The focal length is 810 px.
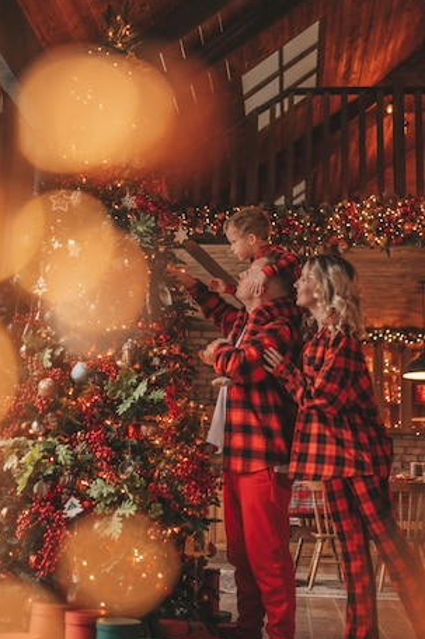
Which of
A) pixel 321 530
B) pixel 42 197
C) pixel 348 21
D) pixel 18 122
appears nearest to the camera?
pixel 42 197

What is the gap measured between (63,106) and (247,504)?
189 centimetres

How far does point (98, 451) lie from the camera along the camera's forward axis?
300cm

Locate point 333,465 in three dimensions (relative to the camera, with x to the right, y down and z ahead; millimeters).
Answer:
(421, 510, 2826)

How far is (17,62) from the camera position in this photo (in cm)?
385

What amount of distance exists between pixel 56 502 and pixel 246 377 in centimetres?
86

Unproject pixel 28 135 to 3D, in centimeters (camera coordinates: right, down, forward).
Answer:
(-95, -95, 417)

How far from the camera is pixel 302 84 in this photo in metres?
8.75

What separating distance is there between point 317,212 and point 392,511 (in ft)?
12.2

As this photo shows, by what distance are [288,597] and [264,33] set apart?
17.0 ft

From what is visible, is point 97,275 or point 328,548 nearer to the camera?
point 97,275

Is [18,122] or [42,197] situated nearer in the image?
[42,197]

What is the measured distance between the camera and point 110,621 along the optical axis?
8.68 feet

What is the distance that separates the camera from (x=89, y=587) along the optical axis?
2975 mm

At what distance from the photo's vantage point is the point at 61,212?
3.30 metres

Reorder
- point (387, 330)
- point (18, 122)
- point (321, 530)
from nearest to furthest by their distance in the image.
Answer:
point (18, 122) → point (321, 530) → point (387, 330)

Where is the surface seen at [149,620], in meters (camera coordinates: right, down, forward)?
(-0.23, 1.11, 2.97)

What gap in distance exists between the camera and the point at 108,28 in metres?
3.48

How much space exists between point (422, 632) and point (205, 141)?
546 centimetres

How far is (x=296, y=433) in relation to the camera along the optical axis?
115 inches

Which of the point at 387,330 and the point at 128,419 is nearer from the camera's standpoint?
the point at 128,419

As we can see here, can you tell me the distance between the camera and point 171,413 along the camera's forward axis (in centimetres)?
312

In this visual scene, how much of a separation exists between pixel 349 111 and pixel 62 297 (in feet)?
22.6
